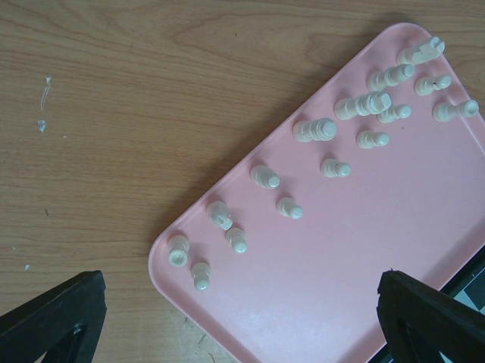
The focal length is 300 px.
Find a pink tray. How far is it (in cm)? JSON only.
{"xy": [364, 249], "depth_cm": 27.2}
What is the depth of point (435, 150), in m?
0.27
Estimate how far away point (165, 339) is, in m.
0.25
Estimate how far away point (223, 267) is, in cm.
24.8
